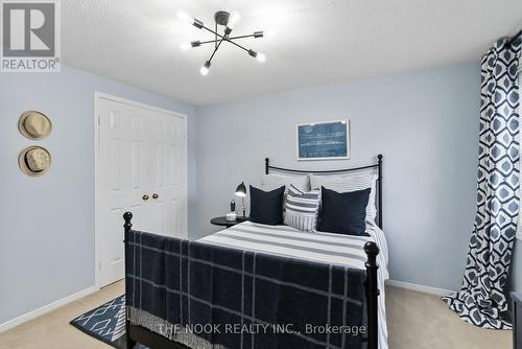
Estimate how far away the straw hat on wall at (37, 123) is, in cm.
222.0
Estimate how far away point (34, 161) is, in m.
2.23
